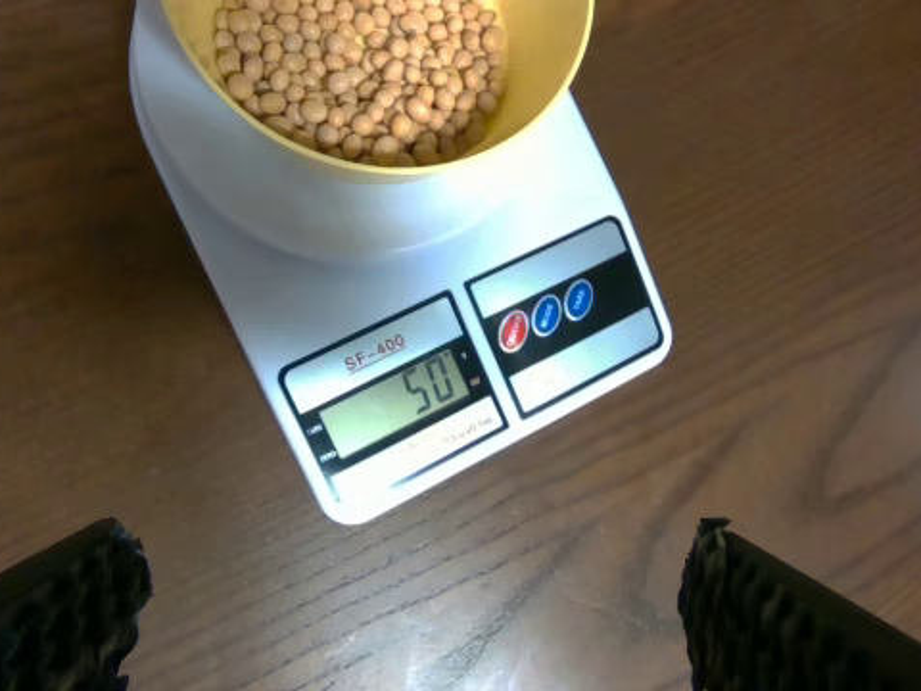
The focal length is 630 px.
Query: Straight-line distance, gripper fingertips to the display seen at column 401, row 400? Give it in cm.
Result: The fingertips are 12.9 cm from the display seen at column 401, row 400.
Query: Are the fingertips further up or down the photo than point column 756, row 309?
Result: In the photo, the fingertips appear further down.
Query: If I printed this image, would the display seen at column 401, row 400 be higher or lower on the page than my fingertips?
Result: In the image, the display seen at column 401, row 400 appears higher than the fingertips.
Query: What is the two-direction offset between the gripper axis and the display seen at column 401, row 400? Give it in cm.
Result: To line the gripper up with the display seen at column 401, row 400 in its own frame, it should move 0.7 cm left and 4.3 cm down.
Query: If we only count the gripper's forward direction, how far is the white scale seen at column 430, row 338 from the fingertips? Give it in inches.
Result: About 5.2 in.
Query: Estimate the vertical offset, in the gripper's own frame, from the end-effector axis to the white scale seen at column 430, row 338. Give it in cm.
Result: For the arm to point straight at the white scale seen at column 430, row 338, its up/down shift in the gripper's frame is 2.4 cm down.
